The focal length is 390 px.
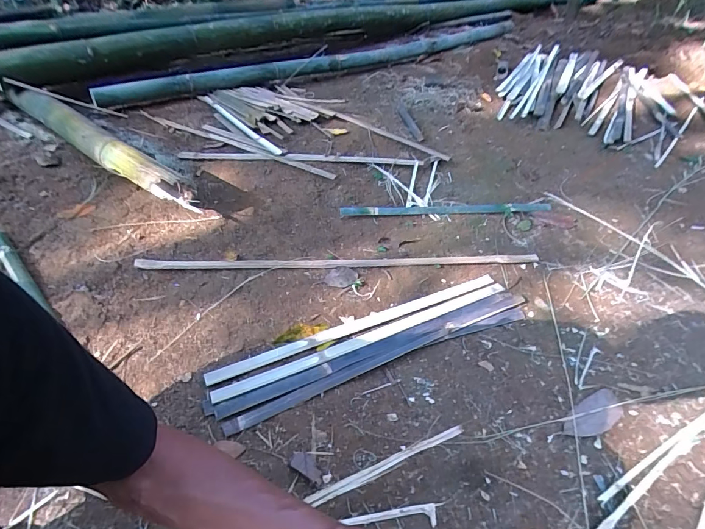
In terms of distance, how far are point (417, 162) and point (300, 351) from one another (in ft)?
2.718

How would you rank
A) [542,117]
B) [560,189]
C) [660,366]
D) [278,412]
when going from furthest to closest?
[542,117], [560,189], [660,366], [278,412]

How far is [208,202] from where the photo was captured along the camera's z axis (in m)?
1.191

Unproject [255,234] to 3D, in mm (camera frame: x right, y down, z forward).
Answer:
(-270, -82, 1081)

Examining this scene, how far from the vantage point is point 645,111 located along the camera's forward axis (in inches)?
70.13

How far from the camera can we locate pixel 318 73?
1918 millimetres

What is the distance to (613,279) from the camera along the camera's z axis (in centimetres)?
104.1

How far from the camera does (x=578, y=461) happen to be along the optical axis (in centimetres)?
67.4

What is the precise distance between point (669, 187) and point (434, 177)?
2.589ft

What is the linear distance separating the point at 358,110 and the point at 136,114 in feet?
2.929

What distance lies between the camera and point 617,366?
33.04 inches

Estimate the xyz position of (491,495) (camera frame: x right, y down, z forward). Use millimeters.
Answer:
(221, 368, 613)

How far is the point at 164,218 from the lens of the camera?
1.106m

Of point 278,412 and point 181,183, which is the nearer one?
point 278,412

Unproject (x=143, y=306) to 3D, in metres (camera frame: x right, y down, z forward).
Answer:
(-0.476, 0.096, 0.875)

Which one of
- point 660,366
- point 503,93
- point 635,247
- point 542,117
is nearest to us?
point 660,366

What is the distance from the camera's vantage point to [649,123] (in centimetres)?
170.4

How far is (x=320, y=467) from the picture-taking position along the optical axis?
62.8cm

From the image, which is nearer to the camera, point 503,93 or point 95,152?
point 95,152

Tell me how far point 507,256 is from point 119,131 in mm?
1464

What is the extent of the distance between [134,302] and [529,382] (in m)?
0.875

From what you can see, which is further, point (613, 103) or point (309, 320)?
point (613, 103)

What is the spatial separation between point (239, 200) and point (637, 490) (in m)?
1.133
